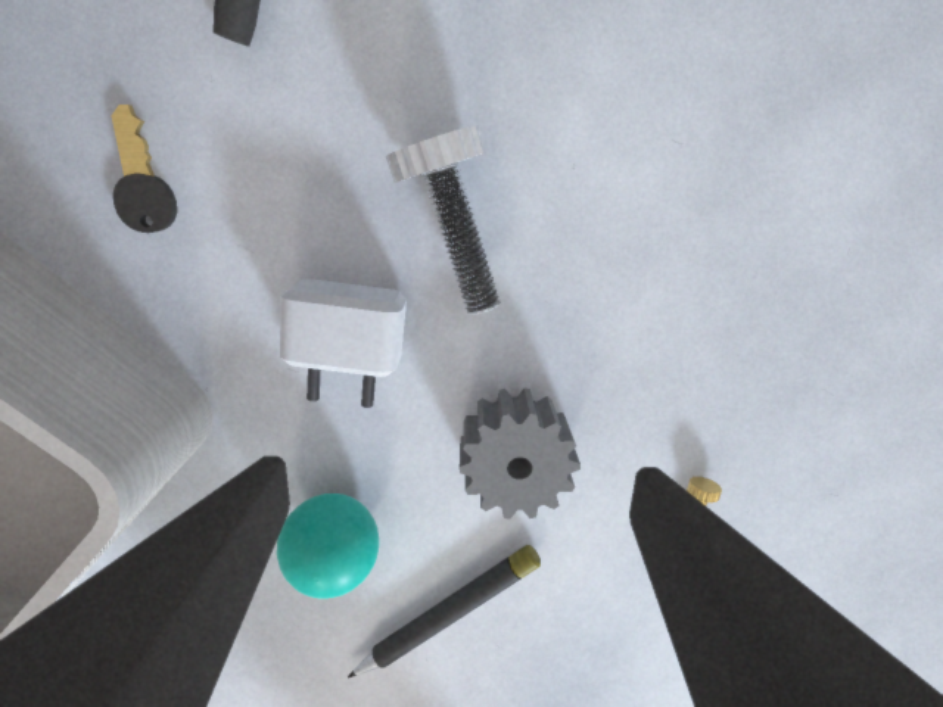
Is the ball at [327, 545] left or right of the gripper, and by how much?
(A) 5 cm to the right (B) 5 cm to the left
(B) 5 cm to the left
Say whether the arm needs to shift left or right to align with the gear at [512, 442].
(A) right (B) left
(A) right
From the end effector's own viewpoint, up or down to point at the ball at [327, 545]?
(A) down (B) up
(A) down
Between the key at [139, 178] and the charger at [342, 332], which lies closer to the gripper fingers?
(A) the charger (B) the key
(A) the charger
